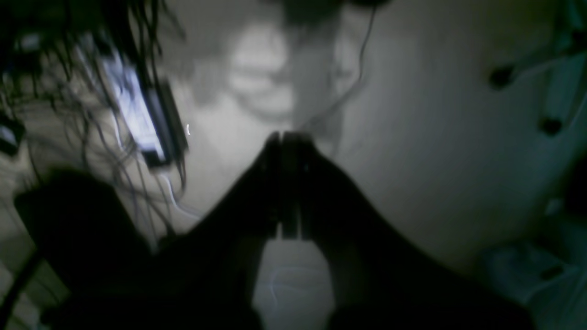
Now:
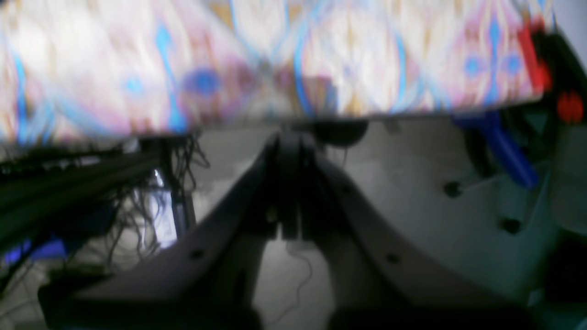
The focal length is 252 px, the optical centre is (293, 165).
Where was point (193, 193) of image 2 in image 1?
[170, 80]
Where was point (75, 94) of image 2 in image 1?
out of view
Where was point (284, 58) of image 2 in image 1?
out of view
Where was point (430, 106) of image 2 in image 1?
out of view
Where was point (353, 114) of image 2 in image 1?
out of view
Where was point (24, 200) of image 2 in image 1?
out of view
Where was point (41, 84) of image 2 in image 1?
out of view
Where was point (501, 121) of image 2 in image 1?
out of view
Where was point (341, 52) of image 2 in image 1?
out of view
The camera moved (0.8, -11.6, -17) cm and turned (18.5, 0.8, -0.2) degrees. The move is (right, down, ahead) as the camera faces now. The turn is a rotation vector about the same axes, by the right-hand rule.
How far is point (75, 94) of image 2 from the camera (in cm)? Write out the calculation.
Same point in image 1: out of view, so can't triangulate
Depth ~ 14.9 cm
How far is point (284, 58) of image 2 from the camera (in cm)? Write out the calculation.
Same point in image 1: out of view, so can't triangulate
Depth ~ 17.2 cm
